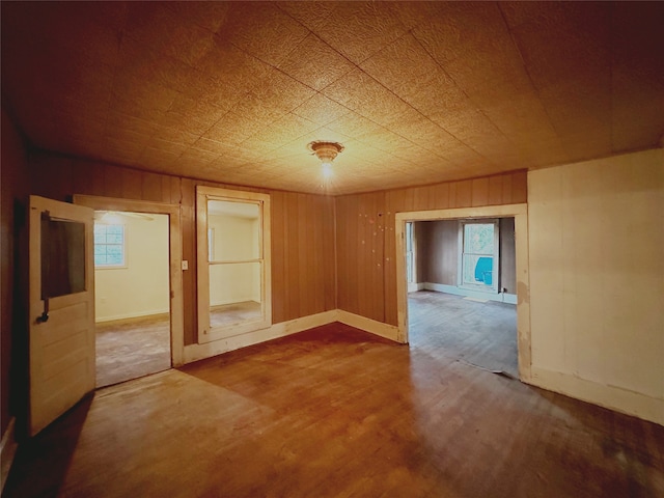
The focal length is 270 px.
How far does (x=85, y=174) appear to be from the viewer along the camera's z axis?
281 cm

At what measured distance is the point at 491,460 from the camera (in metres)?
1.92

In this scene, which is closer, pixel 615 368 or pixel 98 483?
pixel 98 483

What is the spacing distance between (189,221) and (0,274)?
1.83 meters

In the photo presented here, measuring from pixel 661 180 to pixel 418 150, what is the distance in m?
2.02

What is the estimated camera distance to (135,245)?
6.07 meters

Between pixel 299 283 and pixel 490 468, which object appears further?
pixel 299 283

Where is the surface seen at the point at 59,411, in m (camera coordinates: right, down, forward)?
(-2.39, 1.42, 2.39)

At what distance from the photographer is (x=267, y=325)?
429 cm

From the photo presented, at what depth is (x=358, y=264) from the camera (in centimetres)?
484

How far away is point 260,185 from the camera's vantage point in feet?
13.2

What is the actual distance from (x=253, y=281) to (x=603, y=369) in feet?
22.4

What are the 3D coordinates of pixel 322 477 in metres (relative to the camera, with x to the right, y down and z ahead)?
(-0.06, 1.49, 1.78)

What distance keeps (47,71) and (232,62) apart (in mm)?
900

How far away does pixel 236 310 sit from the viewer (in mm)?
6359

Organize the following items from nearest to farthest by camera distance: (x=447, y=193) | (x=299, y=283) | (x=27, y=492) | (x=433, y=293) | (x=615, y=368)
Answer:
(x=27, y=492), (x=615, y=368), (x=447, y=193), (x=299, y=283), (x=433, y=293)

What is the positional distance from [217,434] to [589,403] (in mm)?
3426

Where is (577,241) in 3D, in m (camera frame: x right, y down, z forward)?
(2.44, -0.08, 2.71)

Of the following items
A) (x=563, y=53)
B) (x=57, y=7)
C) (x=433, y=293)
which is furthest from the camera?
(x=433, y=293)

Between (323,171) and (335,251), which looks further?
(335,251)

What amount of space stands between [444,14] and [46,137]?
294 centimetres

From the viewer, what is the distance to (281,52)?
46.0 inches

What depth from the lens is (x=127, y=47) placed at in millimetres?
1133
